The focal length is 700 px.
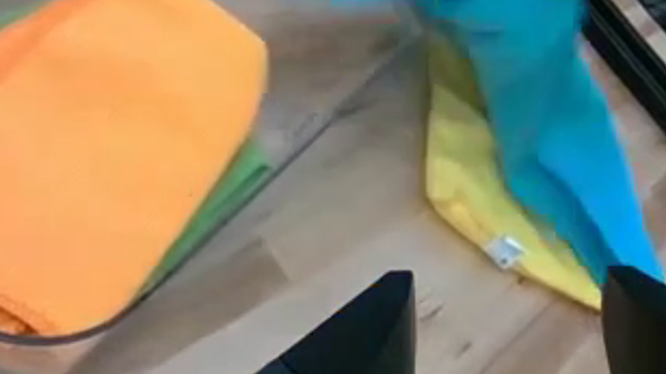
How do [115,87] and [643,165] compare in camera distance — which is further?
[643,165]

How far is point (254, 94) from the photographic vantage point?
1.165 ft

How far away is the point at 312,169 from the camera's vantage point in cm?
41.2

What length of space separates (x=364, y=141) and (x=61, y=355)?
0.239 m

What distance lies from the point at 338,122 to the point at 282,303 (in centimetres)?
13.6

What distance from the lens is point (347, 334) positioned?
8.1 centimetres

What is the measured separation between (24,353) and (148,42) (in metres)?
0.151

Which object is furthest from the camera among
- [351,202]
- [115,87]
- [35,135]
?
[351,202]

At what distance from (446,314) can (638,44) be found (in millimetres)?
454

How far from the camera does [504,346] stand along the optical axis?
40.9cm

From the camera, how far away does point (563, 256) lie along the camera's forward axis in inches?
18.60

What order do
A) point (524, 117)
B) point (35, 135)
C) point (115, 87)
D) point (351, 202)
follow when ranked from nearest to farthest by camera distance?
1. point (35, 135)
2. point (115, 87)
3. point (351, 202)
4. point (524, 117)

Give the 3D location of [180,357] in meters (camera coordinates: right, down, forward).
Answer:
(-0.064, 0.074, 0.317)

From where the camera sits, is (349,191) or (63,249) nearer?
(63,249)

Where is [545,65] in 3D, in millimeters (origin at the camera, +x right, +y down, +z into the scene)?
(139, -79, 441)

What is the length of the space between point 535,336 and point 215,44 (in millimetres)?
255

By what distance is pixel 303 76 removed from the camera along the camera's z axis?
1.479 ft

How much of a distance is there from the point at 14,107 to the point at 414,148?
0.830ft

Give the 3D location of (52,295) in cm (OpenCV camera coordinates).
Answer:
(-9.0, 3.5, 24.7)

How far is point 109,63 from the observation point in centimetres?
31.7

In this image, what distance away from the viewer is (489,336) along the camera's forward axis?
1.338 feet

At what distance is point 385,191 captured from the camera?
1.418 ft

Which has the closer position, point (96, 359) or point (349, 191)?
point (96, 359)
